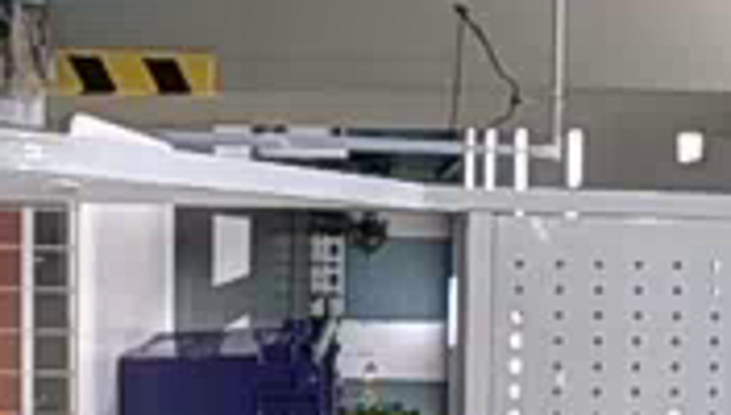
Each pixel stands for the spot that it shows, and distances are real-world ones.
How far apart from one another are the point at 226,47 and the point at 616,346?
1863 mm

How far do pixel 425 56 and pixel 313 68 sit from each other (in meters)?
0.28

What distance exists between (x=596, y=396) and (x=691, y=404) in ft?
0.20

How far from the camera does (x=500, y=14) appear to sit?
7.346 ft

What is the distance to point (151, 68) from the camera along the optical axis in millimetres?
2281

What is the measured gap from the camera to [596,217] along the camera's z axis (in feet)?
1.84

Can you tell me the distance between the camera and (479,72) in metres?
2.24

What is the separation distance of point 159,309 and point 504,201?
120.1cm

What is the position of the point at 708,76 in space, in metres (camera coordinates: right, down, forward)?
(0.842, -0.319, 2.226)

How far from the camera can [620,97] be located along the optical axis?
2.31m

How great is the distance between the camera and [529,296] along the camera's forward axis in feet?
1.83

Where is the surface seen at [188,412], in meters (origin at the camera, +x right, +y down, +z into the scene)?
(-0.277, 0.324, 1.397)

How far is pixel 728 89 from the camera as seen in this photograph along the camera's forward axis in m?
2.22

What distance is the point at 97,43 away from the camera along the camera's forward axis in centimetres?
229.4

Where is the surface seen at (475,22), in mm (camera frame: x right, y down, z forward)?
(262, -436, 2175)

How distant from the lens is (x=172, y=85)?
2.28 m
